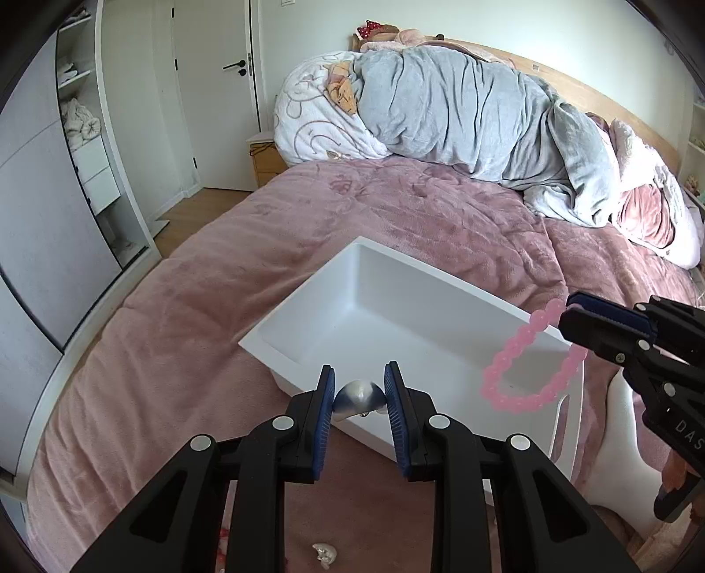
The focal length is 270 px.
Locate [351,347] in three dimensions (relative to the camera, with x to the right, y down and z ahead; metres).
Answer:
(-0.004, 0.052, 0.325)

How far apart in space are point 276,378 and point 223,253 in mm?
234

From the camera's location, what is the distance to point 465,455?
6.2 centimetres

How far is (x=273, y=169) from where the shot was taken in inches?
47.54

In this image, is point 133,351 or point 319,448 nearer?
point 319,448

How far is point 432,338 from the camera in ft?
1.063

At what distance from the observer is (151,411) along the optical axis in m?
0.229

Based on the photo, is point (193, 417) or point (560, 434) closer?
point (560, 434)

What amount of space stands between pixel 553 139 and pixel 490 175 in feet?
0.802

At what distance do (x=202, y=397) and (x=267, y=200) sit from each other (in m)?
0.404

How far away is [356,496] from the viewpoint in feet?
0.670

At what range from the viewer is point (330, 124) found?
629mm

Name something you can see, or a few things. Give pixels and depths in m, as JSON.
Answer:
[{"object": "bed", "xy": [176, 331], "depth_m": 0.287}, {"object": "white bin", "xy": [397, 309], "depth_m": 0.330}]

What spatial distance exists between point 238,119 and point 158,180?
855 mm

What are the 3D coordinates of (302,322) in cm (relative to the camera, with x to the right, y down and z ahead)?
(-5.4, 1.9, 27.7)

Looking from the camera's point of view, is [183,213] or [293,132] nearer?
[293,132]

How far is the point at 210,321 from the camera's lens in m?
0.310

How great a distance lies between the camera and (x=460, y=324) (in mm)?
286
